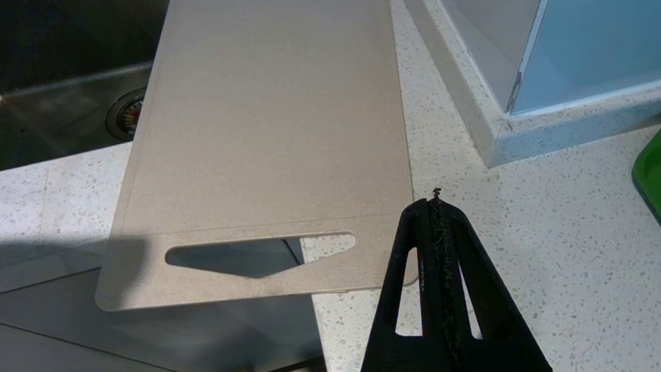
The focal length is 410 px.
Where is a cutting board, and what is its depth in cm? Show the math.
Location: (266, 124)
Edges: (130, 155), (408, 155)
Span in pixels = 408 - 130 = 278 px
Real span ≈ 25.1 cm
Depth = focal length × real span / span in pixels = 410 × 25.1 / 278 = 37.0 cm
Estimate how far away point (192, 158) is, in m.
0.361
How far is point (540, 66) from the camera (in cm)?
28.2
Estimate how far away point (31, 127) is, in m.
0.685
